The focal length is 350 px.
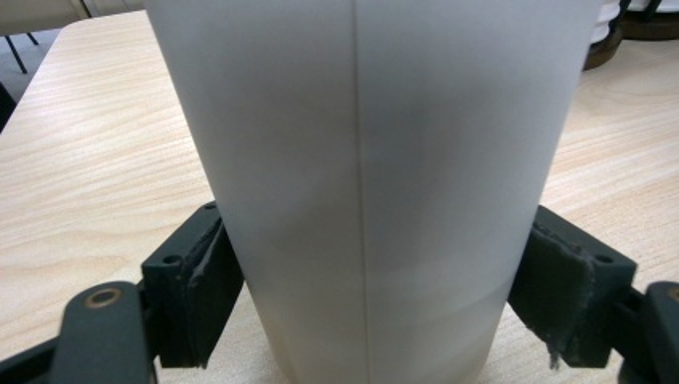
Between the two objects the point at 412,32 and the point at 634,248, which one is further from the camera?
the point at 634,248

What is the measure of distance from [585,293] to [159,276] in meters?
0.08

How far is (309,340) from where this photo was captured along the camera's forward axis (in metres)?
0.07

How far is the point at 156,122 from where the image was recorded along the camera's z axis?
0.21 meters

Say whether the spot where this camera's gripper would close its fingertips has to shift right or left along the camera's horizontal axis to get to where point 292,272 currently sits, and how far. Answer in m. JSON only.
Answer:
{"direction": "left", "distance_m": 0.019}

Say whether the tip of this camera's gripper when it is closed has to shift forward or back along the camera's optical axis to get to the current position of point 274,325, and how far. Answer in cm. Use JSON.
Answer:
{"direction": "back", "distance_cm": 3.5}

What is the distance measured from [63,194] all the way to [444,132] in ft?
0.63

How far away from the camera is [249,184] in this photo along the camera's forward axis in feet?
0.18

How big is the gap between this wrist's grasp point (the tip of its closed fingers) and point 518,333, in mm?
63

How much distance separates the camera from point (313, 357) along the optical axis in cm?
7.4

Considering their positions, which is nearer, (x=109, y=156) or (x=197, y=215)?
(x=197, y=215)

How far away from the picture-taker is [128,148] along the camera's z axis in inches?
7.50

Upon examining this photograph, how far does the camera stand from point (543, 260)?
0.239ft

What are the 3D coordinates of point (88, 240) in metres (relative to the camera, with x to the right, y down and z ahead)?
(-0.105, 0.021, 0.146)

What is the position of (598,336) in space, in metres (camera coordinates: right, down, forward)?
(0.049, 0.028, 0.065)

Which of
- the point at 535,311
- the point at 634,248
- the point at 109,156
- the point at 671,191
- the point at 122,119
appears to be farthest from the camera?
the point at 122,119

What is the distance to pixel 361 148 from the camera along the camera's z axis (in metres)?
0.04

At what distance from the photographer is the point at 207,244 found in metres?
0.08

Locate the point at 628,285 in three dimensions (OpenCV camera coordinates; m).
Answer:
(0.053, 0.017, 0.062)

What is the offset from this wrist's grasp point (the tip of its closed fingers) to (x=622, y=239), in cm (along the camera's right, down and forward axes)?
(10.1, 1.2, 2.2)

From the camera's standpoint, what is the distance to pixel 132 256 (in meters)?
0.14

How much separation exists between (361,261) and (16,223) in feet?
0.58

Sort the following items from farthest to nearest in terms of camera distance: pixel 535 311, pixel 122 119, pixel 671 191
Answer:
pixel 122 119 > pixel 671 191 > pixel 535 311

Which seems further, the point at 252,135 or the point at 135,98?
the point at 135,98

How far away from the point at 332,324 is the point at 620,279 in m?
0.05

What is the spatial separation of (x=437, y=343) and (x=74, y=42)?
38.7 cm
